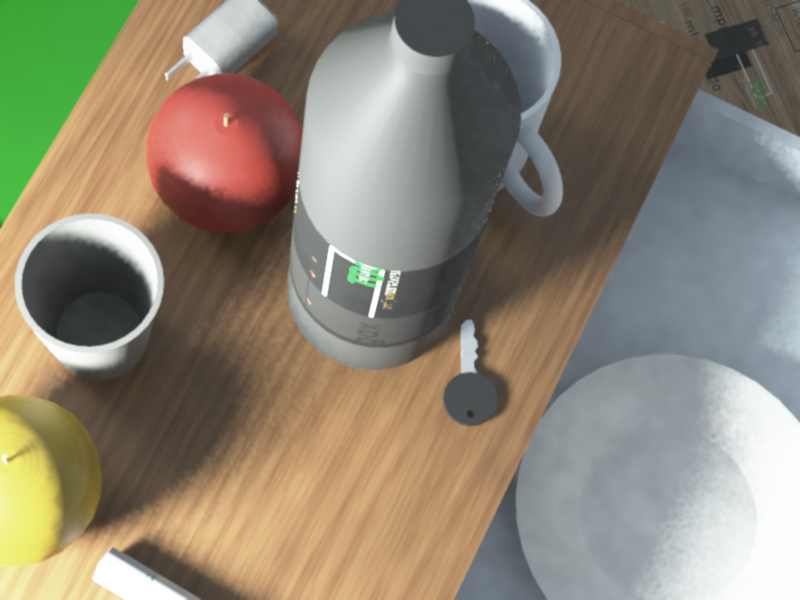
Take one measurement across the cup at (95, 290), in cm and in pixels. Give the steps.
Actual size ≈ 7.6 cm
Edges: (43, 230), (144, 347)
Apparent size = √((144 - 43)² + (347 - 230)²) = 155 px
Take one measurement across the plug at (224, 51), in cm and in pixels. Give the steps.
Actual size ≈ 3.0 cm
Edges: (200, 24), (238, 67)
Apparent size = √((238 - 200)² + (67 - 24)²) = 57 px
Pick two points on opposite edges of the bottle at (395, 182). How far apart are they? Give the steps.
Actual size ≈ 8.8 cm
Edges: (298, 172), (496, 193)
Apparent size = √((496 - 298)² + (193 - 172)²) = 199 px
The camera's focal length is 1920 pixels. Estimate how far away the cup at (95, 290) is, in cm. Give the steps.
Depth = focal length · actual size / apparent size = 1920 · 7.6 / 155 = 94.1 cm
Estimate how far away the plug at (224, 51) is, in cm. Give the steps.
Depth = focal length · actual size / apparent size = 1920 · 3.0 / 57 = 101.1 cm
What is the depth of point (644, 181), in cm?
103.6
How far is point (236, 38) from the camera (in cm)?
101.4
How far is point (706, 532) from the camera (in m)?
1.054
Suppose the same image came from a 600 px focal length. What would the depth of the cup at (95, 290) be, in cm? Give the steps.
Depth = focal length · actual size / apparent size = 600 · 7.6 / 155 = 29.4 cm
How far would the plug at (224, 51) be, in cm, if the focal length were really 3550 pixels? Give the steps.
Depth = focal length · actual size / apparent size = 3550 · 3.0 / 57 = 186.8 cm
